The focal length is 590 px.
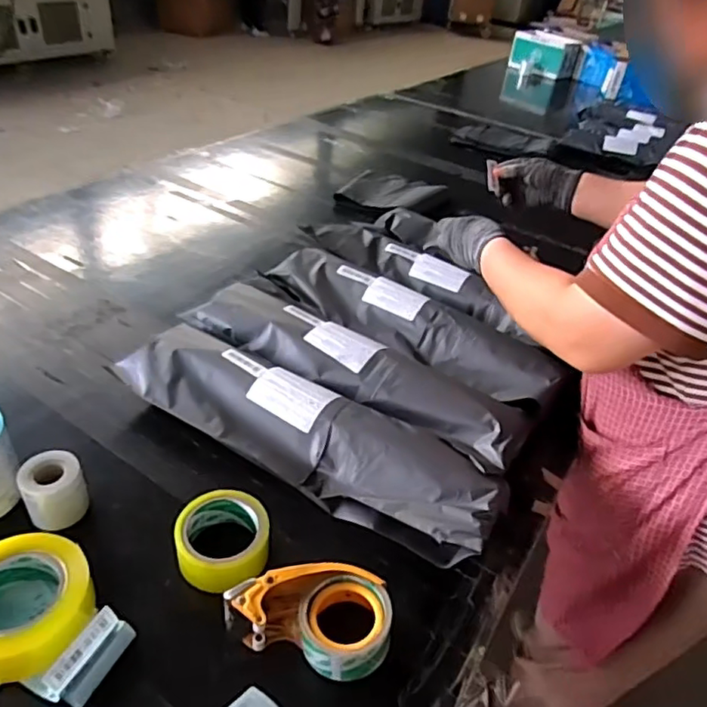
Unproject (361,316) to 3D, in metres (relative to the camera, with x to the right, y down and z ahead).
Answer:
(0.013, -0.061, 0.954)

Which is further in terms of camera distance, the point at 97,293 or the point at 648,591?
the point at 97,293

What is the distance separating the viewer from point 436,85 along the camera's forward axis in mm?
2348

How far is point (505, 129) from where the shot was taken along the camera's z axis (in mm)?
1855

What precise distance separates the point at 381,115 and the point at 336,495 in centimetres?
161.5

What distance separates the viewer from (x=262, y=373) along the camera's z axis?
764 millimetres

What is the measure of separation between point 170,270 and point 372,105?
1264 millimetres

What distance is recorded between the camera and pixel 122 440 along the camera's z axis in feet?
2.465

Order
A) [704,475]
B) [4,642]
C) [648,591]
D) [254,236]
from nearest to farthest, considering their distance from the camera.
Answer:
[4,642]
[704,475]
[648,591]
[254,236]

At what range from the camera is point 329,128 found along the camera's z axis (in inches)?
73.61

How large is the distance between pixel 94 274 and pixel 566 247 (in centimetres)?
97.8

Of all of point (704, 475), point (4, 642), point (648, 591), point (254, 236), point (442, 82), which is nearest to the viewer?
point (4, 642)

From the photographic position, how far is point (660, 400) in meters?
0.684

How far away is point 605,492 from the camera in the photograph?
76.5cm

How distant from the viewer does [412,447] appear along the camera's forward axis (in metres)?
0.689

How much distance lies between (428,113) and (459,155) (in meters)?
0.316

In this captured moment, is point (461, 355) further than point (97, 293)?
No

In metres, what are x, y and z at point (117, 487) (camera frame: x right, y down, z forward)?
(-0.282, 0.160, 0.700)

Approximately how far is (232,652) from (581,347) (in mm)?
473

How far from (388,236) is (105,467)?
2.200ft

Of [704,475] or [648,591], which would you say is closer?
[704,475]

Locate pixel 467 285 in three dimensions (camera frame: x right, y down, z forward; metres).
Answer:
(0.193, -0.114, 0.987)

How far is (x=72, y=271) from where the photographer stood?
1047 mm
